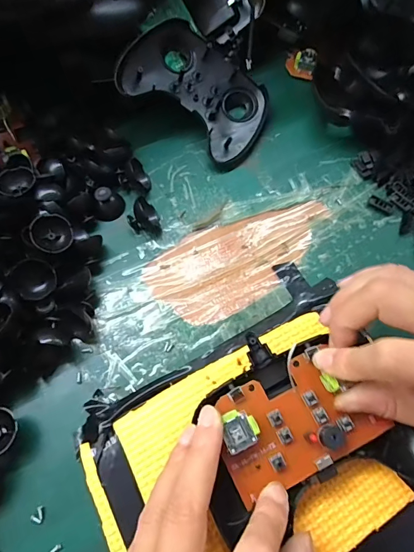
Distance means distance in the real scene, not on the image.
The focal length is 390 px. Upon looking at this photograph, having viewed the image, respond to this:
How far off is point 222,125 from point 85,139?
12.0 centimetres

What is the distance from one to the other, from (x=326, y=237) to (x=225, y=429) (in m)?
0.171

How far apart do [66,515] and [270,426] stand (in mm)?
131

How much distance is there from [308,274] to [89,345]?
0.540 feet

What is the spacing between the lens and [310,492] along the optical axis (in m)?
0.216

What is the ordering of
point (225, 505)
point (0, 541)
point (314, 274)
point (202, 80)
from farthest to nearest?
point (202, 80), point (314, 274), point (0, 541), point (225, 505)

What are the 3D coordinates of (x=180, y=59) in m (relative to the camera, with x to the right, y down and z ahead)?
(-0.024, -0.194, 0.350)

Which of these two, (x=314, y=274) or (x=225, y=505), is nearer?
(x=225, y=505)

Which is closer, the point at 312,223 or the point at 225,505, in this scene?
the point at 225,505

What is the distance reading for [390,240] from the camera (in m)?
0.300

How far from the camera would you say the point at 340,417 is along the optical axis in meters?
0.212

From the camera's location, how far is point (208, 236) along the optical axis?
1.002 ft

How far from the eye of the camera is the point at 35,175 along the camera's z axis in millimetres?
294

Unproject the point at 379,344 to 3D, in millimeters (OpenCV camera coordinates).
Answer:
(80, 32, 182)

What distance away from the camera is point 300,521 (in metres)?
0.210

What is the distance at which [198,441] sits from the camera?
19.3cm

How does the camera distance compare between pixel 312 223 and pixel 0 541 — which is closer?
pixel 0 541

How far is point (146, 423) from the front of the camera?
0.765 feet

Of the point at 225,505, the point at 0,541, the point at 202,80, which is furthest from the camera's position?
the point at 202,80

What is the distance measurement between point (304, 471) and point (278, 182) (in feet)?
0.717

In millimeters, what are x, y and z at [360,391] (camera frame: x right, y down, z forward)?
(80, 60, 203)

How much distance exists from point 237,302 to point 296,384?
0.258ft

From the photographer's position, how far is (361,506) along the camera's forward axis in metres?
0.213
